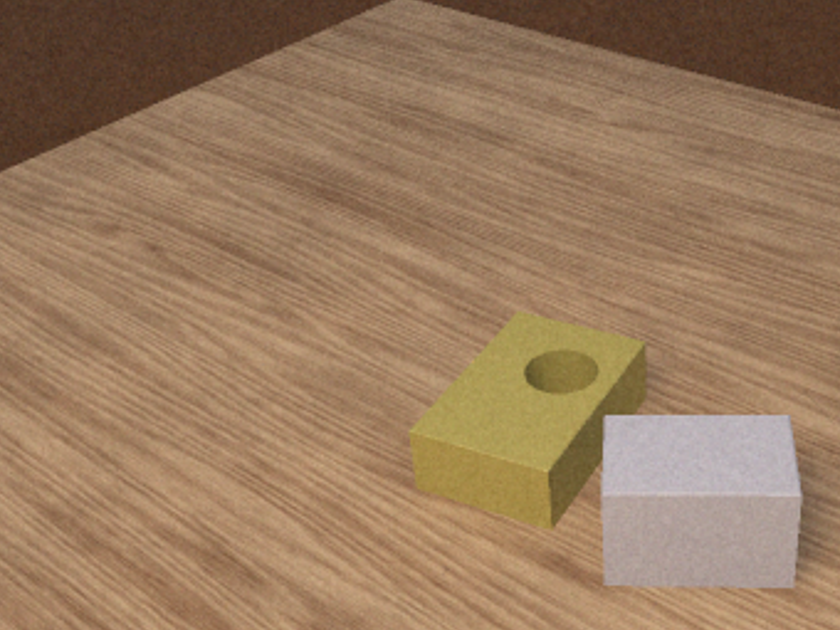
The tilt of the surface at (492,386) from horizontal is 0 deg.
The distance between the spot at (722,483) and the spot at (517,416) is 8.8 cm.
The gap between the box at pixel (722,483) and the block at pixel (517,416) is 1.2 cm.
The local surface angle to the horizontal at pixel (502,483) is 90 deg.
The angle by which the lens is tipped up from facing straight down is 57 deg.
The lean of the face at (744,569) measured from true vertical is 0 deg.
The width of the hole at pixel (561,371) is 2.8 cm.
